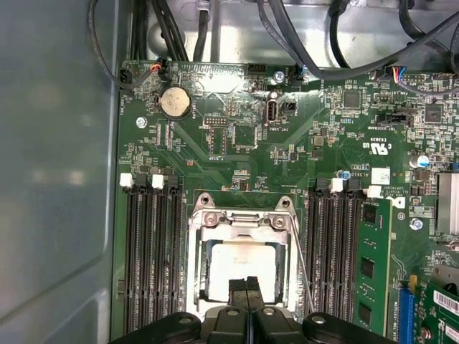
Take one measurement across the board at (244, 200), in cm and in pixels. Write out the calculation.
Actual span ≈ 22.3 cm
Edges: (116, 200), (436, 202)
Apparent span = √((436 − 116)² + (202 − 200)²) = 320 px
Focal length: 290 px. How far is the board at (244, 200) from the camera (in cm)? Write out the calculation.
Depth = focal length × actual span ÷ apparent span = 290 × 22.3 ÷ 320 = 20.2 cm
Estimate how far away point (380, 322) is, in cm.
16.8
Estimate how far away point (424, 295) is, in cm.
17.8
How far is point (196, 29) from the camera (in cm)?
21.5
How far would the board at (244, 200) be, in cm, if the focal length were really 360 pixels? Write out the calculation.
Depth = focal length × actual span ÷ apparent span = 360 × 22.3 ÷ 320 = 25.1 cm
